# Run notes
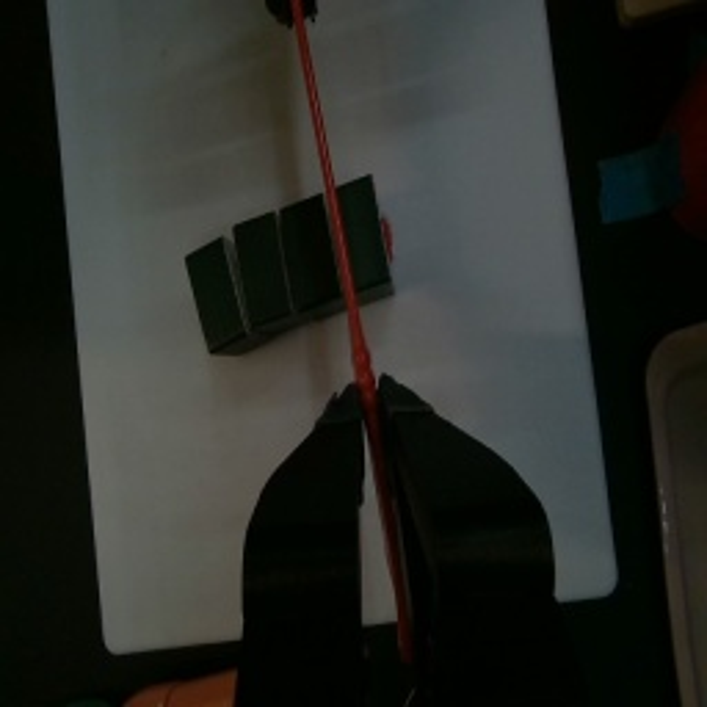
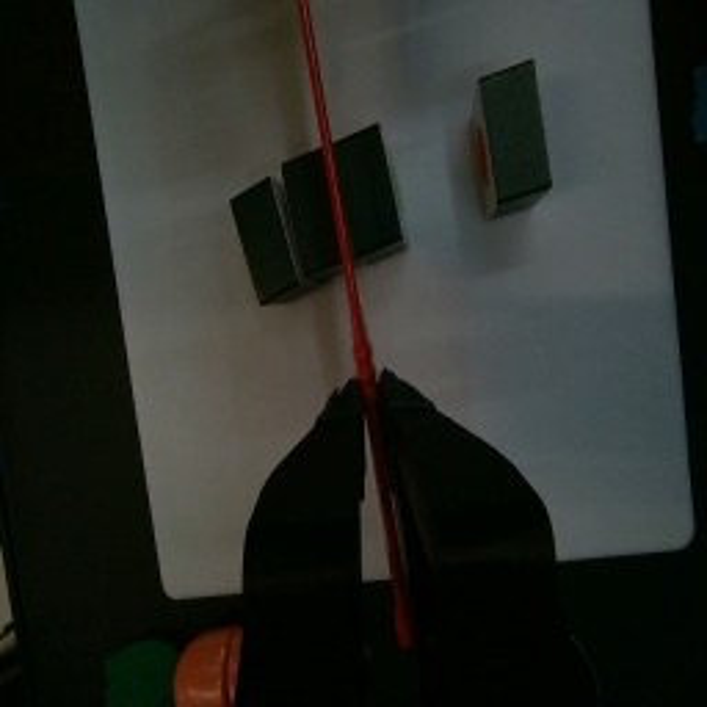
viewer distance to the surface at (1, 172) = 24.7 cm
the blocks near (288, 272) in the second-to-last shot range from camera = 19.0 cm
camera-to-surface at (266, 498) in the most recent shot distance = 8.0 cm
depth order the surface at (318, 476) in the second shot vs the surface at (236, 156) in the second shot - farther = the surface at (236, 156) in the second shot
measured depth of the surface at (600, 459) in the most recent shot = 19.6 cm
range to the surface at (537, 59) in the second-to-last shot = 21.9 cm
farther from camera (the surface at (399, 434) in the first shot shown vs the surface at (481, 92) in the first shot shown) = the surface at (481, 92) in the first shot shown
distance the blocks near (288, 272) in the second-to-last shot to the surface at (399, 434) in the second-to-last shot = 10.6 cm
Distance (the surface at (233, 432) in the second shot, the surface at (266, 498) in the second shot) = 15.7 cm
